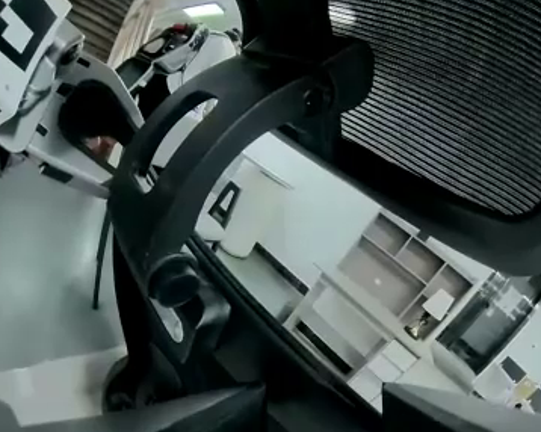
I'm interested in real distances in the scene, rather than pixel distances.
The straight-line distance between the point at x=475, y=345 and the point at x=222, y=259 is 4.64 metres.
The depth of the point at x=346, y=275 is 1.69 metres.
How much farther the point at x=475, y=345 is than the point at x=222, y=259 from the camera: 0.87 metres.
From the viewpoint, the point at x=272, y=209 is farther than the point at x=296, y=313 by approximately 0.37 metres.
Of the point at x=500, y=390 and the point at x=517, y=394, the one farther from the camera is the point at x=500, y=390.
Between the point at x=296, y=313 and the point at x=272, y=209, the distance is 0.89 metres.
